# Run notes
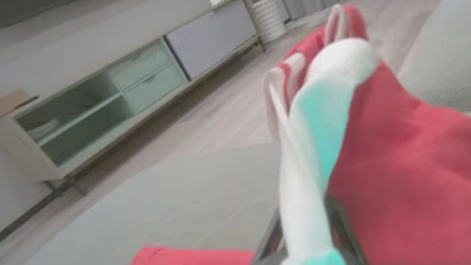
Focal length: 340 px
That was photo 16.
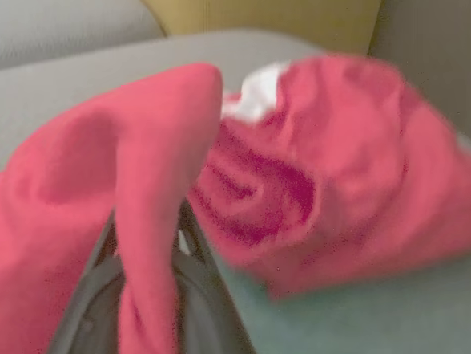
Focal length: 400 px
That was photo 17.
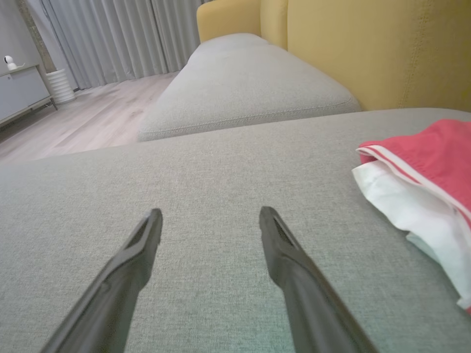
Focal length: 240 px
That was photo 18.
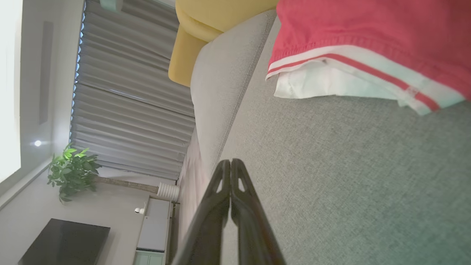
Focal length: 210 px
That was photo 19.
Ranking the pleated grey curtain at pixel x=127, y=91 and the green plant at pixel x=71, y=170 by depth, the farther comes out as the pleated grey curtain.
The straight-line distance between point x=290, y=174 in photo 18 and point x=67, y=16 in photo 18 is 14ft.
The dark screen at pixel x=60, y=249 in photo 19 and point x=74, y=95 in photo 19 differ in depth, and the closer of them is the dark screen at pixel x=60, y=249 in photo 19.
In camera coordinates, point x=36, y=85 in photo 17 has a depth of 1ft.
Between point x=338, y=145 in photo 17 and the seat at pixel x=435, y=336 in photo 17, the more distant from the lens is point x=338, y=145 in photo 17.
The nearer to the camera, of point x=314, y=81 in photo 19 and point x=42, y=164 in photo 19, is point x=314, y=81 in photo 19.
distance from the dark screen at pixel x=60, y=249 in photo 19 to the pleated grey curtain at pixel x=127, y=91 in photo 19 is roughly 8ft
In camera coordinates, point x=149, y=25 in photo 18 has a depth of 10ft.
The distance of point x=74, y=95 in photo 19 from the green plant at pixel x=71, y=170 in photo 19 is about 4ft.
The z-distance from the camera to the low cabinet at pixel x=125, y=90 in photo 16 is 7ft.
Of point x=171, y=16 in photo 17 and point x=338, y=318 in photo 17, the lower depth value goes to point x=338, y=318 in photo 17.
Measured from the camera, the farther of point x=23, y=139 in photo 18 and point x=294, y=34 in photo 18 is point x=23, y=139 in photo 18.
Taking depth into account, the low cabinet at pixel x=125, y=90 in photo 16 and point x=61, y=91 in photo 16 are 1ft apart.
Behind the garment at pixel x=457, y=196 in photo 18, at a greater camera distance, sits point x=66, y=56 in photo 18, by 10ft.
